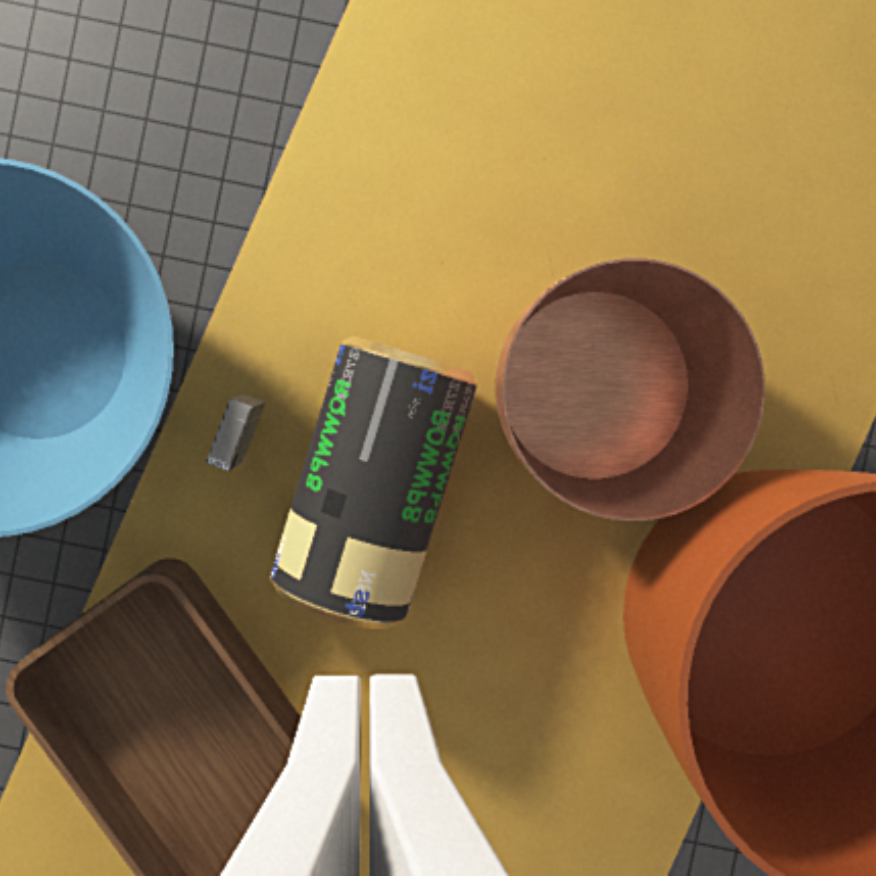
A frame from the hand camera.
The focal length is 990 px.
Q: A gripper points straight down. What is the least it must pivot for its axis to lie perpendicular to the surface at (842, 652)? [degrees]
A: 0
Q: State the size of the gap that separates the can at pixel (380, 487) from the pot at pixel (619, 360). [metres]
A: 0.008
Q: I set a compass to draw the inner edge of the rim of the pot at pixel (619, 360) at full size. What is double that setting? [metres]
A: 0.107
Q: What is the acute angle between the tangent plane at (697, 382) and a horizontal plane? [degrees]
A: 77
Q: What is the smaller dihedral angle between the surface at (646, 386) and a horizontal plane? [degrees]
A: 0
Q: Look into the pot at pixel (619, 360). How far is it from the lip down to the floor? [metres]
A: 0.075
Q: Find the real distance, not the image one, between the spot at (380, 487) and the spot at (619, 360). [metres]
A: 0.142
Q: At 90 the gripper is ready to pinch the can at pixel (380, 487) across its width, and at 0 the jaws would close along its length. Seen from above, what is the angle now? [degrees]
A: 73
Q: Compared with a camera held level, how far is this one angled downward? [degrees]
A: 84
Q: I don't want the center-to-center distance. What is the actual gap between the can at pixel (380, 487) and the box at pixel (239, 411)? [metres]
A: 0.029
